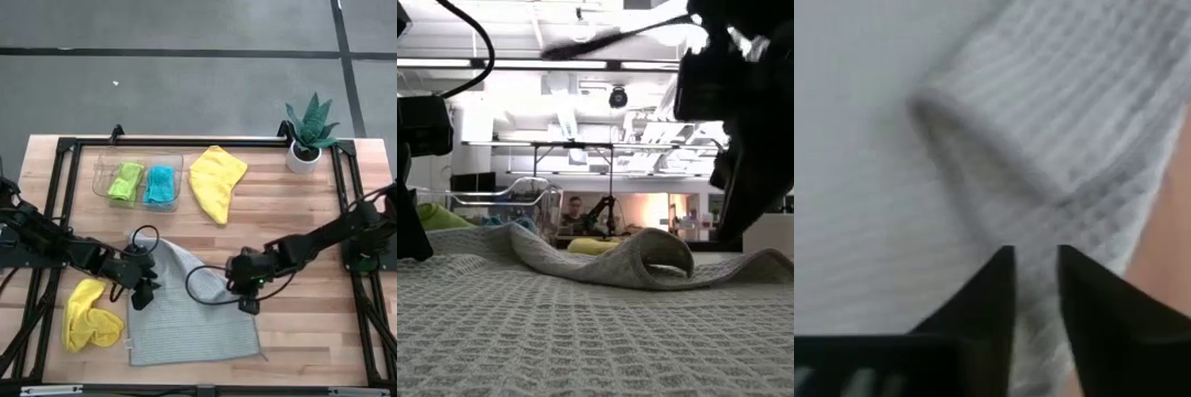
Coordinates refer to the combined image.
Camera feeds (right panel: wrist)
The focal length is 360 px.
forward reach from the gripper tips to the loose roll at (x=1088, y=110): 35 mm
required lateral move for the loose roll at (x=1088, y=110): right
